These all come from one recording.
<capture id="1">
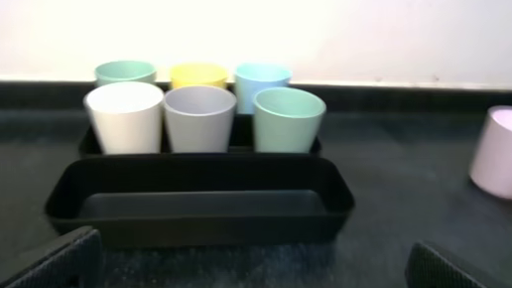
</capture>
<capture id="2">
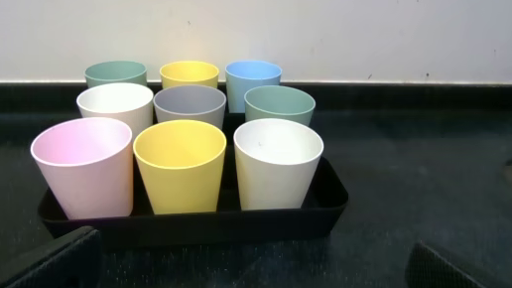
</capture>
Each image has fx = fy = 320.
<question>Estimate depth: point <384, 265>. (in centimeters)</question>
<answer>27.7 cm</answer>
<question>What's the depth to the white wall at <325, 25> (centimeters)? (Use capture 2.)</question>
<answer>48.0 cm</answer>
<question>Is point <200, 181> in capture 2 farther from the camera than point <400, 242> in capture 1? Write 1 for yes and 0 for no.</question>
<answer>0</answer>
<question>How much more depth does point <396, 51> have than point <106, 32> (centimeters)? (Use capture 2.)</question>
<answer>9.0 cm</answer>
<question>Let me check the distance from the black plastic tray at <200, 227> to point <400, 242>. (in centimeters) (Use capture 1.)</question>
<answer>18.8 cm</answer>
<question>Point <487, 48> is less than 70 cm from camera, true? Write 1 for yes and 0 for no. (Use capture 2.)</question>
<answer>1</answer>
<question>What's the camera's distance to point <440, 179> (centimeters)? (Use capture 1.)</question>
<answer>40.3 cm</answer>
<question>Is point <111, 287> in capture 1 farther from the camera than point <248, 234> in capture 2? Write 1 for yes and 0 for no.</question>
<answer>0</answer>
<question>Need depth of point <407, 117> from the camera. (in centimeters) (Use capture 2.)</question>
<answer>54.4 cm</answer>
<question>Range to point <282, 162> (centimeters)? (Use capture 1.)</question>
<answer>33.1 cm</answer>
